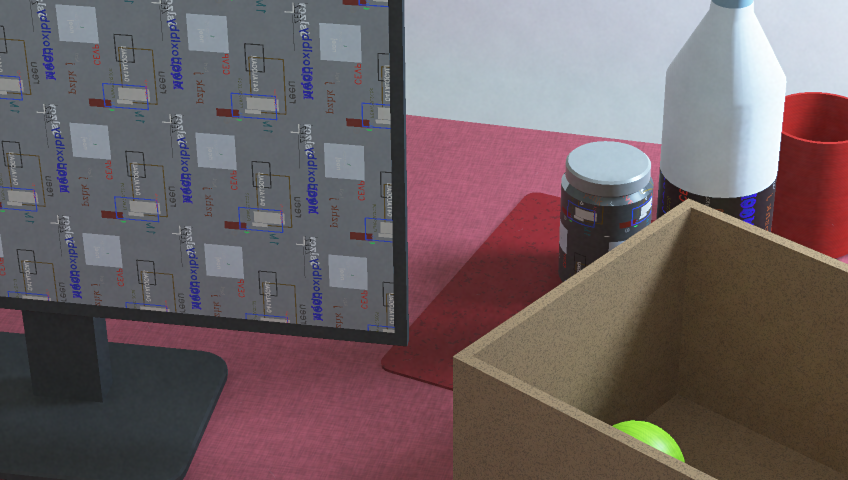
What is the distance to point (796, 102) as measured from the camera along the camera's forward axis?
1689mm

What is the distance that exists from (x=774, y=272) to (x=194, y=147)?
41.5 cm

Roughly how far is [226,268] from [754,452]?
409 millimetres

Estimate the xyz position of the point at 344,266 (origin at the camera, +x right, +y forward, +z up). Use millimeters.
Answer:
(-56, 1384, -19)

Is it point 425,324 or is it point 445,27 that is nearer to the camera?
point 425,324

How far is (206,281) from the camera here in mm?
1411

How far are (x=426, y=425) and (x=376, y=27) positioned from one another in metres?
0.349

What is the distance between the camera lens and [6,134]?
137.3 centimetres

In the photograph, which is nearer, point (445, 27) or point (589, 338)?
point (589, 338)

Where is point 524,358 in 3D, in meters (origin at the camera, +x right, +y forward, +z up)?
(0.067, 1.321, -0.079)

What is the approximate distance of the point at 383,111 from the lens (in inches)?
51.66

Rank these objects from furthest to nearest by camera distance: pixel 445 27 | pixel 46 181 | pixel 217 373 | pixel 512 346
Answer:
pixel 445 27 > pixel 217 373 > pixel 46 181 > pixel 512 346

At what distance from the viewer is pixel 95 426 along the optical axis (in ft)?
4.841

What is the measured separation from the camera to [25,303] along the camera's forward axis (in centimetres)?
145.0

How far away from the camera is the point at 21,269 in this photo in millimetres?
1434

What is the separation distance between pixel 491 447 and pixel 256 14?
32.0 centimetres

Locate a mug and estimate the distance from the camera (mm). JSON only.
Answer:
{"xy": [813, 173], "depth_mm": 1630}

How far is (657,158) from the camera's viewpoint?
1827mm
